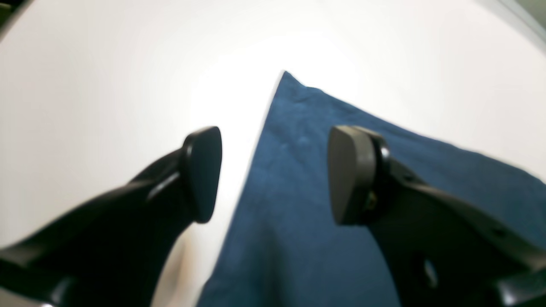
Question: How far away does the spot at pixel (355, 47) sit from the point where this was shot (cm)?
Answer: 28.0 cm

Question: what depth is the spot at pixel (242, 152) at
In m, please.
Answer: 0.218 m

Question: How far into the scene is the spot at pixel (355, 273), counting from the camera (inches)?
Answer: 8.7 in

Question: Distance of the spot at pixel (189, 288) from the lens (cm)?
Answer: 19.1 cm

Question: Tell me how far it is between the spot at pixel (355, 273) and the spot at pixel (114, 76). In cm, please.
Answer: 28.8 cm

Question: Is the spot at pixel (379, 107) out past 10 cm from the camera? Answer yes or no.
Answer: yes

